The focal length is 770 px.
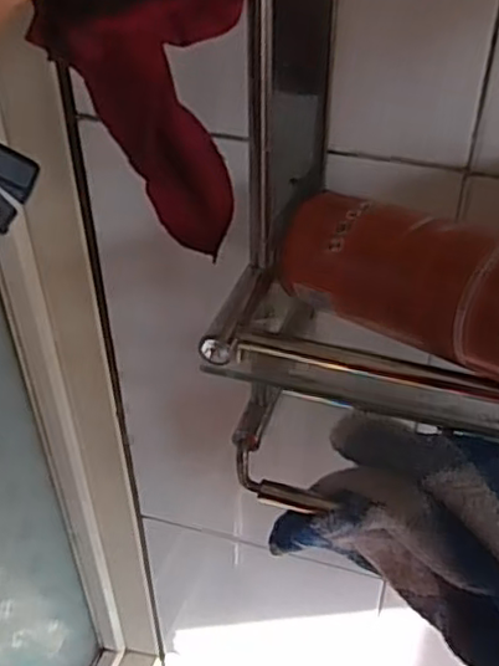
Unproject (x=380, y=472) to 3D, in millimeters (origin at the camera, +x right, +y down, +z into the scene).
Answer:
(80, 86, 464)

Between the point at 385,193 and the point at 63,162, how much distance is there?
209 mm

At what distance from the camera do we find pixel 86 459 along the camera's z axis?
681 millimetres

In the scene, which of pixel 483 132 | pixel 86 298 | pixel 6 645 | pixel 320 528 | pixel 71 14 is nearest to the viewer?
pixel 71 14

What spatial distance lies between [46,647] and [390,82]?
2.026ft

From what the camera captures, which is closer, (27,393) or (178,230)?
(178,230)

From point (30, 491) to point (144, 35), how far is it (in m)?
0.425

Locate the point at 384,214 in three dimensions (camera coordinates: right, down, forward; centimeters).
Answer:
(6.9, -5.9, 40.1)

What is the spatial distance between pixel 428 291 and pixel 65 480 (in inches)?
17.36

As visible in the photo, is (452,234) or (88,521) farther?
(88,521)

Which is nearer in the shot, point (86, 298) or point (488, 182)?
point (488, 182)

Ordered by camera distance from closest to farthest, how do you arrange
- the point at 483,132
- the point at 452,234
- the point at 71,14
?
the point at 71,14 → the point at 452,234 → the point at 483,132

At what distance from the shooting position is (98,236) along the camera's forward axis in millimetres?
552

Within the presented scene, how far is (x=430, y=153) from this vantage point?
1.472ft

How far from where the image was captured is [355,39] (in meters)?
0.424

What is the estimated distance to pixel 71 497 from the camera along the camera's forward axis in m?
0.708

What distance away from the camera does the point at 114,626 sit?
84.0cm

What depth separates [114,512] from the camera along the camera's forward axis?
0.729 m

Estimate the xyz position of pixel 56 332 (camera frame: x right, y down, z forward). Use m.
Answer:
(-0.149, 0.001, 0.600)

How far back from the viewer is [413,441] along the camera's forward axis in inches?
18.57

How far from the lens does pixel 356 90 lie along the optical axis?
0.440 m

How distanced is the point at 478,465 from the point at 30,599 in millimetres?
451

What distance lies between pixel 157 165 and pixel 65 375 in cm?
29.1
